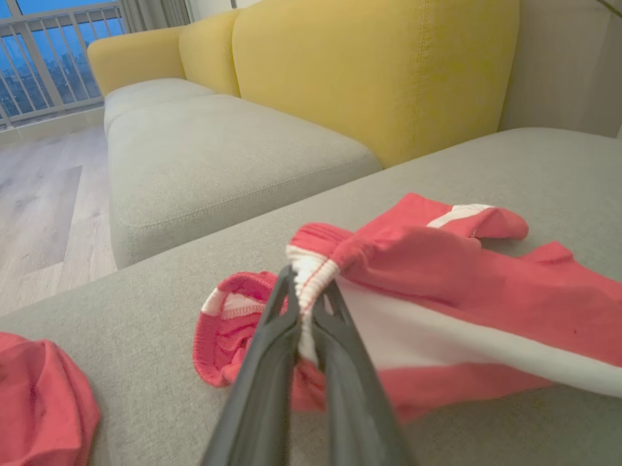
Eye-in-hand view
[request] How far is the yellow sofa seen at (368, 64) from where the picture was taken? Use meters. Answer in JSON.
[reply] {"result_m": 0.649}
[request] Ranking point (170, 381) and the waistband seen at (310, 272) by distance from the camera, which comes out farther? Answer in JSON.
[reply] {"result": "point (170, 381)"}
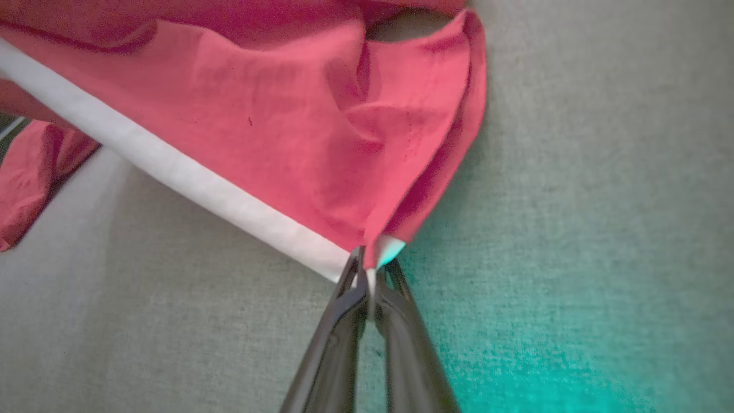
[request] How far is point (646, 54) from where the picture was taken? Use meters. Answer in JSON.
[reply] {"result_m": 0.106}
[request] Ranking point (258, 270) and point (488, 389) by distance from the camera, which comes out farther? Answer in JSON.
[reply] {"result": "point (258, 270)"}
